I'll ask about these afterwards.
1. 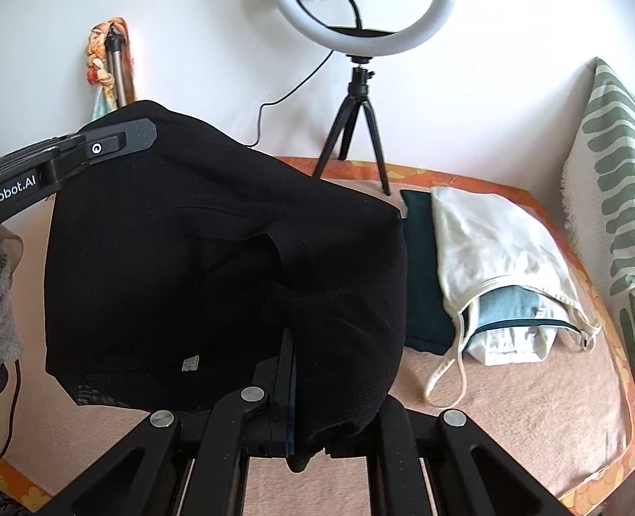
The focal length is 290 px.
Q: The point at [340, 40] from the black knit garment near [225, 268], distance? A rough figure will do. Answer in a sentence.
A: The direct distance between the point at [340, 40] and the black knit garment near [225, 268] works out to 347 mm.
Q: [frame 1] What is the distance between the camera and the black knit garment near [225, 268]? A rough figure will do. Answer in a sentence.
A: Looking through the camera, the black knit garment near [225, 268] is about 162 mm away.
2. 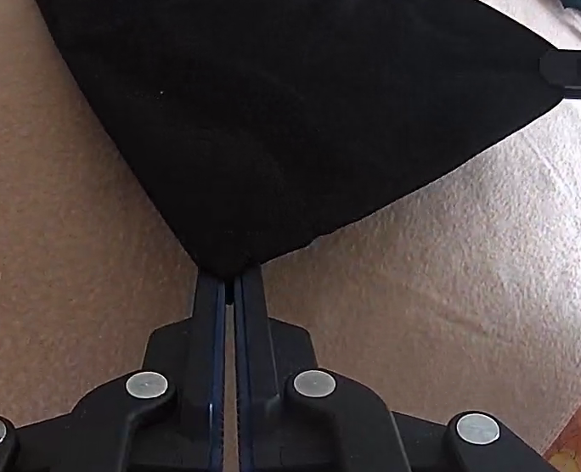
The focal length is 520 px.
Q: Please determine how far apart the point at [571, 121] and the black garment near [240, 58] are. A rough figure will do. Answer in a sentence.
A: The black garment near [240, 58] lies at a distance from the point at [571, 121] of about 223 mm.
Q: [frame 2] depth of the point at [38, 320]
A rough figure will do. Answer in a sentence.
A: The photo places the point at [38, 320] at a depth of 126 mm.
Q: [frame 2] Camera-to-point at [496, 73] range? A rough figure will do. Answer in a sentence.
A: The camera is separated from the point at [496, 73] by 231 mm.
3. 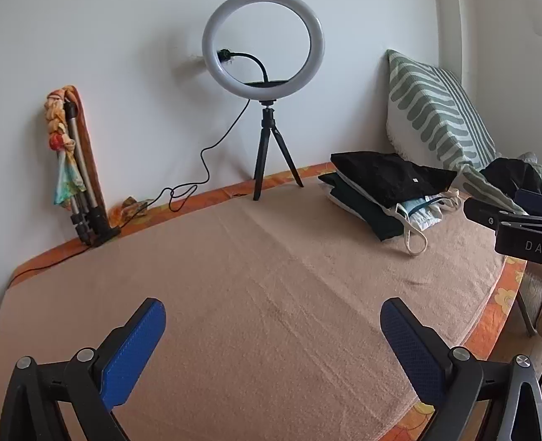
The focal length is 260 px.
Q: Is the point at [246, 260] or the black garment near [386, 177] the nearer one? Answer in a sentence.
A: Of the point at [246, 260] and the black garment near [386, 177], the lower depth value goes to the point at [246, 260].
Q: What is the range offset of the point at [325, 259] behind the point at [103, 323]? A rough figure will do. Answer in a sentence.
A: Seen from the camera, the point at [325, 259] lies further off than the point at [103, 323] by about 102 mm.
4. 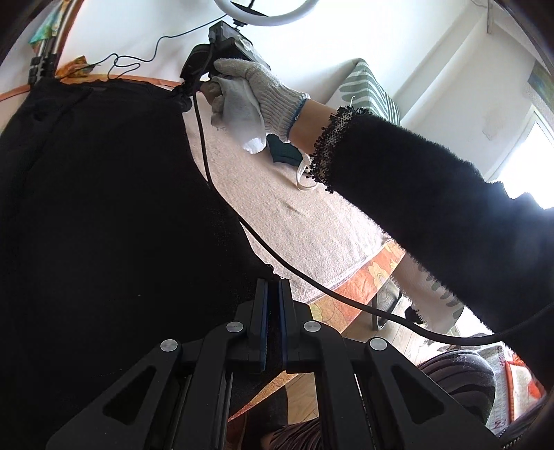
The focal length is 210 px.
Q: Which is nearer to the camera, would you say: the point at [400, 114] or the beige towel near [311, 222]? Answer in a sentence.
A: Between the point at [400, 114] and the beige towel near [311, 222], the one closer to the camera is the beige towel near [311, 222].
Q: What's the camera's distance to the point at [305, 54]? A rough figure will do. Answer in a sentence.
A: In this image, the depth of the point at [305, 54] is roughly 535 mm.
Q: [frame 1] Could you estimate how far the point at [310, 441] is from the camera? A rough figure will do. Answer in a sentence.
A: Along the camera's viewing axis, the point at [310, 441] is 71 mm out.
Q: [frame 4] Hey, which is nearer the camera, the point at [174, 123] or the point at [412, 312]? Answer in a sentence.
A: Of the point at [174, 123] and the point at [412, 312], the one in front from the camera's view is the point at [174, 123].
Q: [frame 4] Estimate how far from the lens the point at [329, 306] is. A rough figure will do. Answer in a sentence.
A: In camera coordinates, the point at [329, 306] has a depth of 200 mm.
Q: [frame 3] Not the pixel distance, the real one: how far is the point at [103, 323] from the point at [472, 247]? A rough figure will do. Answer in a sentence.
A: Measured point to point, the point at [103, 323] and the point at [472, 247] are 628 mm apart.
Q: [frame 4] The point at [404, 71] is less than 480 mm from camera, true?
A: no
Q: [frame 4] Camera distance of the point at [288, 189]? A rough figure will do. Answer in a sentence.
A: The point at [288, 189] has a depth from the camera of 306 mm.
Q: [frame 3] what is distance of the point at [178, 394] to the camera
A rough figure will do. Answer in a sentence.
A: In camera coordinates, the point at [178, 394] has a depth of 201 mm.
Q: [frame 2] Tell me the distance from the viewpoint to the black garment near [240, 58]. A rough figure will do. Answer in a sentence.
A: The photo places the black garment near [240, 58] at a depth of 196 mm.
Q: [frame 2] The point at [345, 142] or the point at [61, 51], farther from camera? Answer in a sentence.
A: Of the point at [345, 142] and the point at [61, 51], the camera is farther from the point at [345, 142].
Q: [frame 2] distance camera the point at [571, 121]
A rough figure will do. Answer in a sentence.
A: The distance from the camera to the point at [571, 121] is 293 mm.
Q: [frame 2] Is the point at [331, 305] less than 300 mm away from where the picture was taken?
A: yes
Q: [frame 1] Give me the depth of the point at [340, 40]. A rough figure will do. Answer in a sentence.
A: The range from the camera to the point at [340, 40] is 312 mm.
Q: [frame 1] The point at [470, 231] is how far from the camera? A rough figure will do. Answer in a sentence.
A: The camera is separated from the point at [470, 231] by 282 mm.
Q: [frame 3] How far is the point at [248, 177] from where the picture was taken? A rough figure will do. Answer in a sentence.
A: The depth of the point at [248, 177] is 677 mm.
